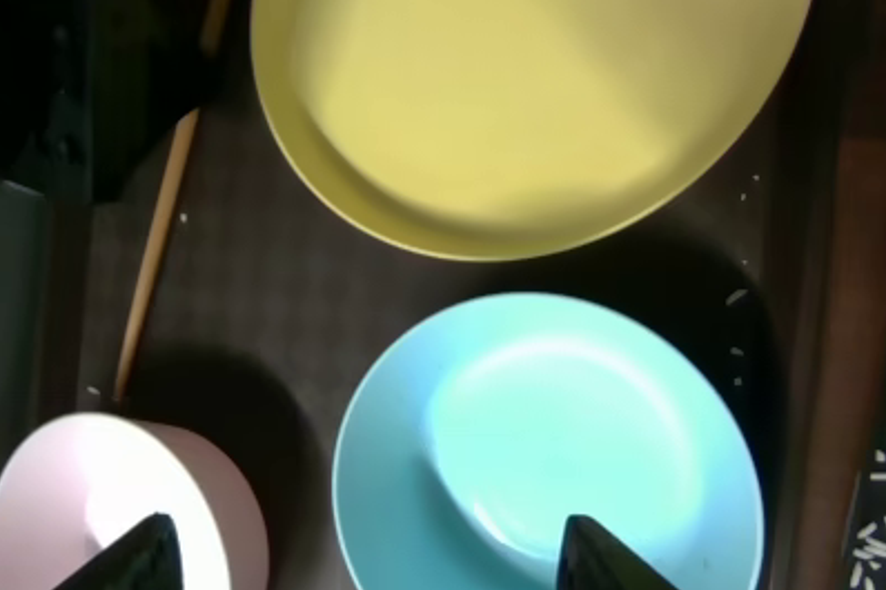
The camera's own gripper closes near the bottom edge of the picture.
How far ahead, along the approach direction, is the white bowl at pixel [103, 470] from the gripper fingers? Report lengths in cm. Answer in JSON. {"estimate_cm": 17.7}
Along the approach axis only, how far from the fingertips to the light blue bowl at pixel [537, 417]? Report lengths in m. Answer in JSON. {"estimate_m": 0.135}
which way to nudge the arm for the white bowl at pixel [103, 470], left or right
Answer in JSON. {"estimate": "left"}
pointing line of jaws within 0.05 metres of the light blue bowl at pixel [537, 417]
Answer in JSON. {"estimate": false}
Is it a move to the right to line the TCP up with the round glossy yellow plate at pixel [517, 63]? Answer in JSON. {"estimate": true}
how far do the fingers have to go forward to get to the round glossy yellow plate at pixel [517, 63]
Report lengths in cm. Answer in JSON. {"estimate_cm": 19.1}
